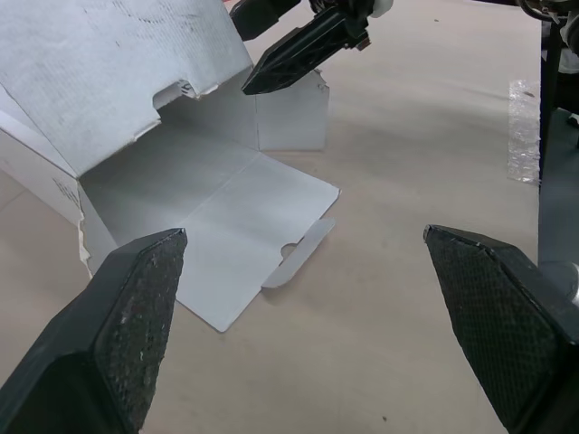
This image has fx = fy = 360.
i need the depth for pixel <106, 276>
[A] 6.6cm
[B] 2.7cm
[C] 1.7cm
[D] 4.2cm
[A] 6.6cm
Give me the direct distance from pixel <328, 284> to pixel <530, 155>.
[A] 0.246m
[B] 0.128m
[A] 0.246m
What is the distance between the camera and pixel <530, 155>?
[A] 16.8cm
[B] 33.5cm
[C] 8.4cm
[B] 33.5cm
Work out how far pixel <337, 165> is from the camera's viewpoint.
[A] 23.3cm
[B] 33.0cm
[B] 33.0cm
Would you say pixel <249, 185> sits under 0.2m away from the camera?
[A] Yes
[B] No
[B] No
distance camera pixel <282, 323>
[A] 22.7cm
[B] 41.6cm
[A] 22.7cm
